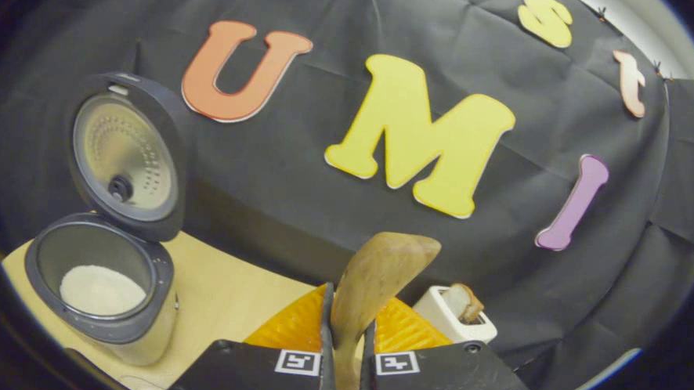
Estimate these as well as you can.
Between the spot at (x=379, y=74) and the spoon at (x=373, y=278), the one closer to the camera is the spoon at (x=373, y=278).
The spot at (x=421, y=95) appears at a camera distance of 50.2 centimeters.
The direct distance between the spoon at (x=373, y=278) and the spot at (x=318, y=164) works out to 47.7 centimeters.
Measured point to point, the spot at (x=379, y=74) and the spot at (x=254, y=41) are 33.1 centimeters apart.
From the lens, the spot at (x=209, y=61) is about 52.4 centimeters away.
